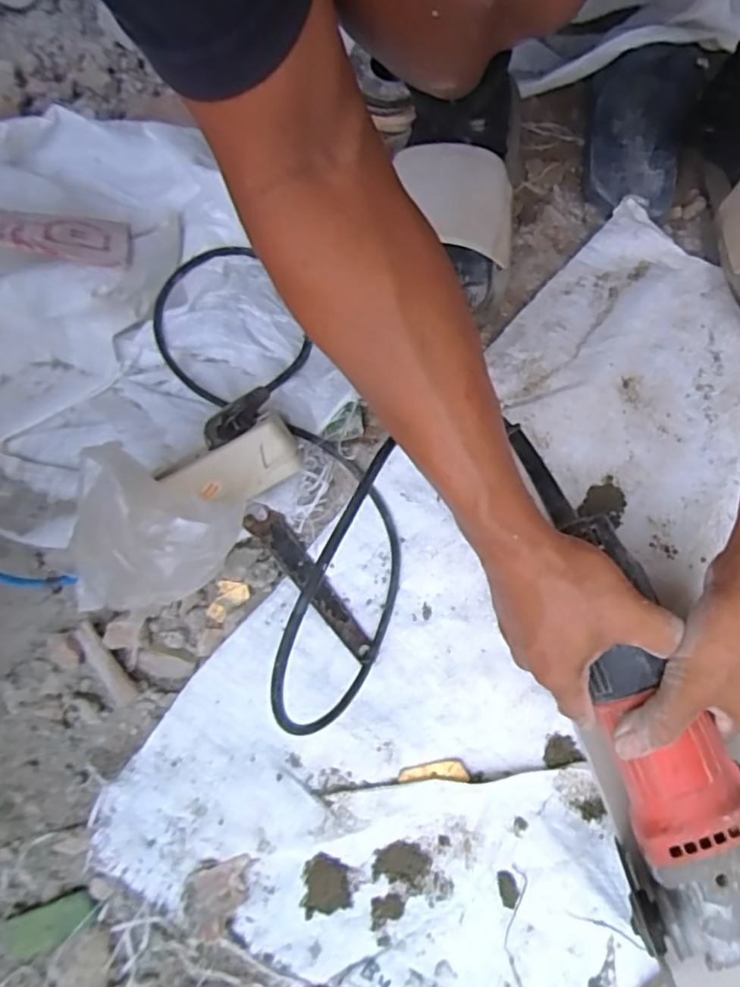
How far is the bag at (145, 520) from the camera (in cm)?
34.0
